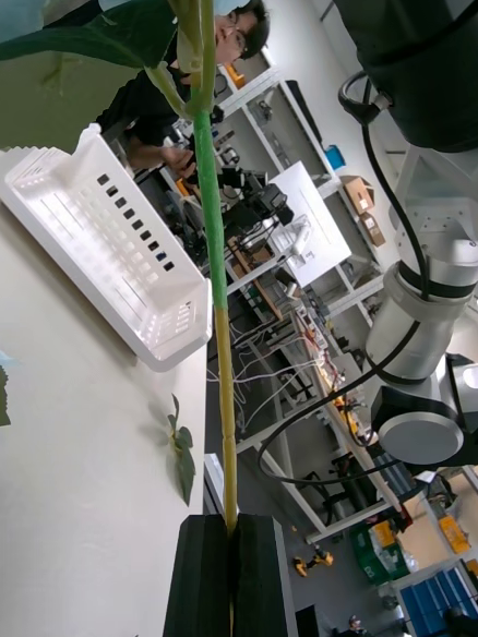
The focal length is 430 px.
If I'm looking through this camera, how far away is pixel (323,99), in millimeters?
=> about 5374mm
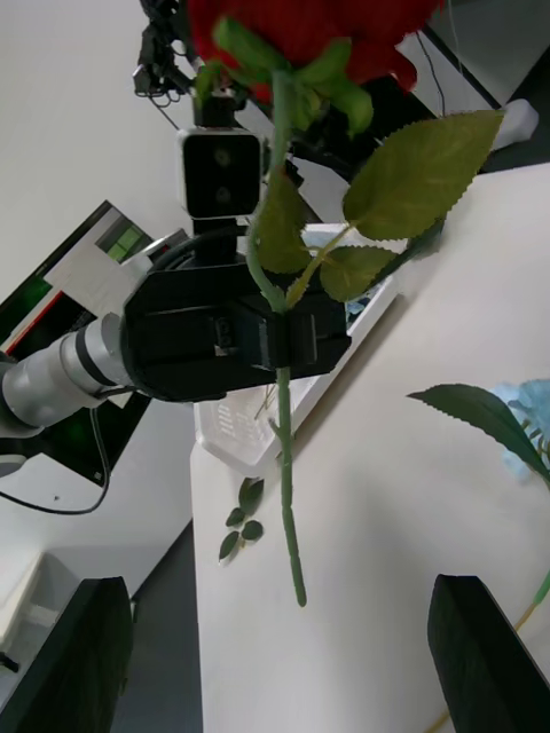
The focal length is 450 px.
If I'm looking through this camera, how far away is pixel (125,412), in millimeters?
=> about 1762mm
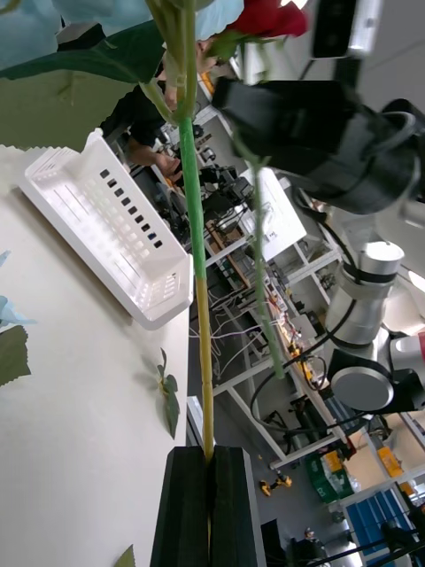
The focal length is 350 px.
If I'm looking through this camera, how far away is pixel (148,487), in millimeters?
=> about 454mm
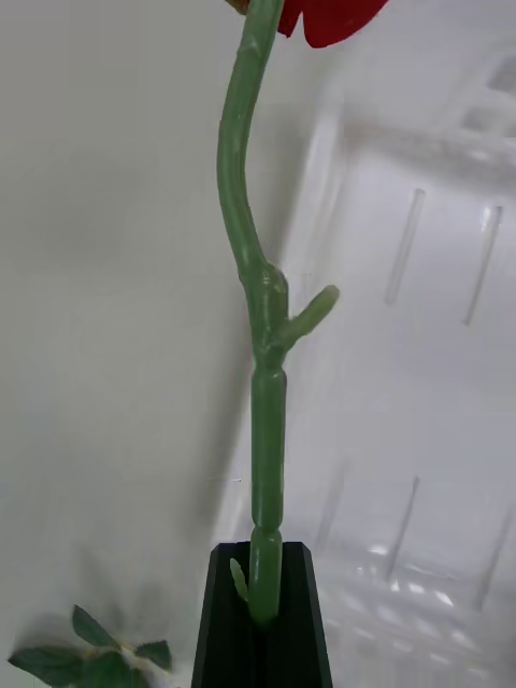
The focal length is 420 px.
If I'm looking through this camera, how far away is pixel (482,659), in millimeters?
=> about 268mm
